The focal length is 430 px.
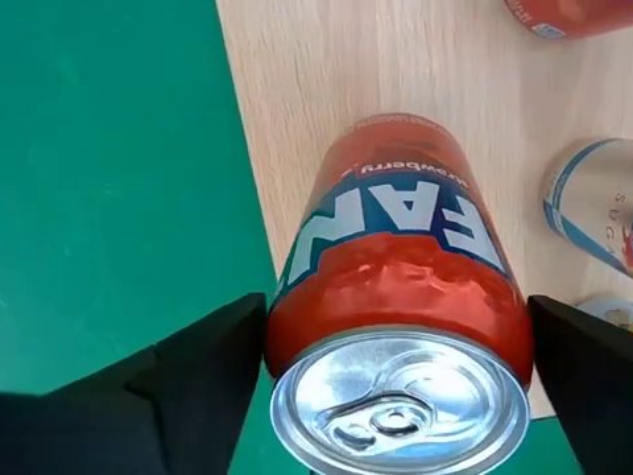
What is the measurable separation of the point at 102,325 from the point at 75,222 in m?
0.063

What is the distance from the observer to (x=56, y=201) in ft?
0.795

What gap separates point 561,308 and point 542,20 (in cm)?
12.5

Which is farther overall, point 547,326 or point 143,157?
point 143,157

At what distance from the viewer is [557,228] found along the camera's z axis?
187mm

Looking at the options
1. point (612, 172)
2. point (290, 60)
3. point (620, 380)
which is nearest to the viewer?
point (620, 380)

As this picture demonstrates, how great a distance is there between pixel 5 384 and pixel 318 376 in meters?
0.278

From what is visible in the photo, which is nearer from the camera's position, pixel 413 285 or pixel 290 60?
pixel 413 285

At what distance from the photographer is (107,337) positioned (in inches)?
10.46

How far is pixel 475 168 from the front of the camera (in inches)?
7.40

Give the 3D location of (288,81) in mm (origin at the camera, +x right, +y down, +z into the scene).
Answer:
(-11, -65, 180)

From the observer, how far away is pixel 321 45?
0.577 ft

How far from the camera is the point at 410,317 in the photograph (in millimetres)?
73

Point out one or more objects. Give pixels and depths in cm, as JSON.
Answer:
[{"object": "orange Fanta can", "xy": [394, 296], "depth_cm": 7.5}]

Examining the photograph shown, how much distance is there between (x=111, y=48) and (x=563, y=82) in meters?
0.214

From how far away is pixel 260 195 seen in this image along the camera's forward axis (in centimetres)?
19.6

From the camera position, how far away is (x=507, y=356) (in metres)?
0.075

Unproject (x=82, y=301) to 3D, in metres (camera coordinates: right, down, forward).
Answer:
(-0.135, 0.037, 0.259)
